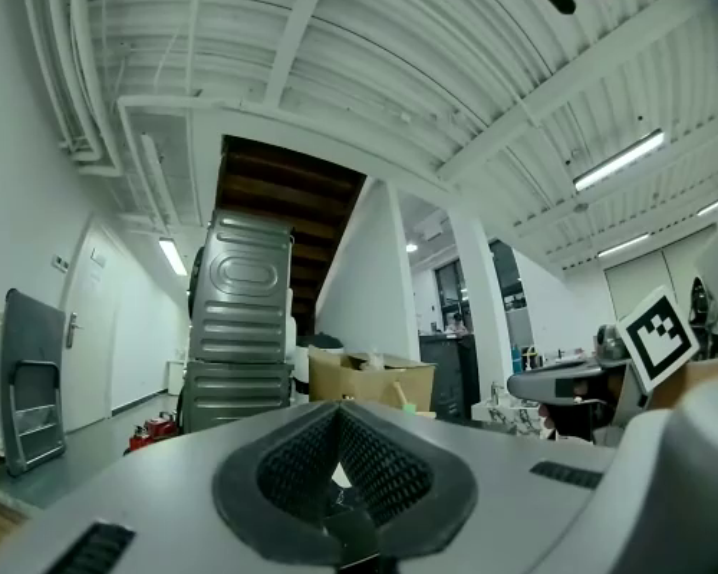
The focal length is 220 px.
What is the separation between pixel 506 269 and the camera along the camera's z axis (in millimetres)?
5387

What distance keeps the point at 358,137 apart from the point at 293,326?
1520mm

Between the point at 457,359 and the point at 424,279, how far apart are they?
4055 millimetres

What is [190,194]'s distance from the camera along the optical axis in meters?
1.874

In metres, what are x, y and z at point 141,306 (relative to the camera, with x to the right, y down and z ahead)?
(-3.271, 0.278, 2.364)

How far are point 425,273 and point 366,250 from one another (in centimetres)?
405.6

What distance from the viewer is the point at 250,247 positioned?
110.3cm

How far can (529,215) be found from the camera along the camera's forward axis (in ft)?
9.073

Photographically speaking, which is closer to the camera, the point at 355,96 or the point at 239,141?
the point at 355,96

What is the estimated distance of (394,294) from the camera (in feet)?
5.333

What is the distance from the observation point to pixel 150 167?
1222mm

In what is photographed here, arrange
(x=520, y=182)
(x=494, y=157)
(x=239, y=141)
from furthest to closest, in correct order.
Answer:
(x=520, y=182), (x=494, y=157), (x=239, y=141)

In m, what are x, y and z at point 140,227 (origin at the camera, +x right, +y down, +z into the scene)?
(-2.659, -0.765, 1.868)

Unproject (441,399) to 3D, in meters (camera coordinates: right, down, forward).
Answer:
(0.661, 0.878, 1.555)

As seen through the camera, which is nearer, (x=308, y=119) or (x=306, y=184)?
(x=308, y=119)

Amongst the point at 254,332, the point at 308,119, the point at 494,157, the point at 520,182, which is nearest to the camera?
the point at 254,332

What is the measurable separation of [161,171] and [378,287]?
6.898ft

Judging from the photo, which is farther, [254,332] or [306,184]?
[306,184]

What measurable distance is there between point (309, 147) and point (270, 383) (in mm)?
1617

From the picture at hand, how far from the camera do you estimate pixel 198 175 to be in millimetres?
1482

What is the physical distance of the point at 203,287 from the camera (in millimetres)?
913

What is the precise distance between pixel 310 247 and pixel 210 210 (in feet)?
3.810

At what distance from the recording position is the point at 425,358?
5.172 ft
